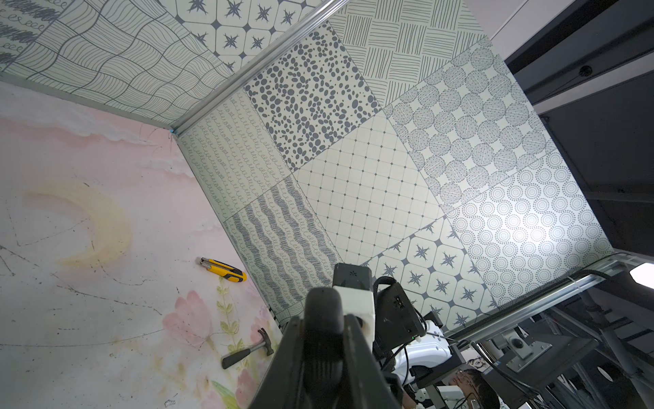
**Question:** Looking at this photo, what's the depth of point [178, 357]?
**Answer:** roughly 0.411 metres

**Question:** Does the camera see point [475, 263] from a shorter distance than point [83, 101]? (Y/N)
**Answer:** N

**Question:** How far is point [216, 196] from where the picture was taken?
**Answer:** roughly 0.813 metres

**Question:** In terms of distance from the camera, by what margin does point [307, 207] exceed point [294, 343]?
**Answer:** roughly 0.687 metres

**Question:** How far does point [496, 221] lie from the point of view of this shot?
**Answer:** roughly 0.666 metres

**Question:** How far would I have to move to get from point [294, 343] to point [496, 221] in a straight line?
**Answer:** roughly 0.787 metres

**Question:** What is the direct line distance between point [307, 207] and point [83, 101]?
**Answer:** roughly 0.596 metres

